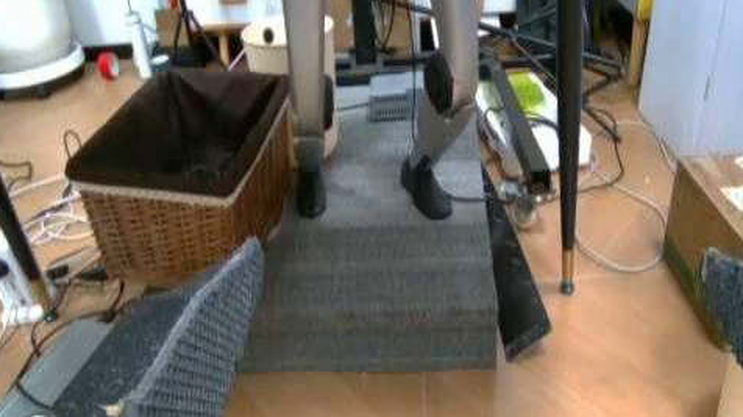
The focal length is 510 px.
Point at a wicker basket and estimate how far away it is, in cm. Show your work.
Location: (158, 238)
Endpoints: (98, 243), (289, 170)
Size in the image = √((289 - 98)² + (243 - 170)²) = 204 px
Physical size ≈ 45.2 cm
Distance from the camera = focal length · physical size / size in the image = 510 · 45.2 / 204 = 113.0 cm
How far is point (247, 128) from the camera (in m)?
1.395
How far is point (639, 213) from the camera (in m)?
1.526
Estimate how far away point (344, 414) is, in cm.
103.5
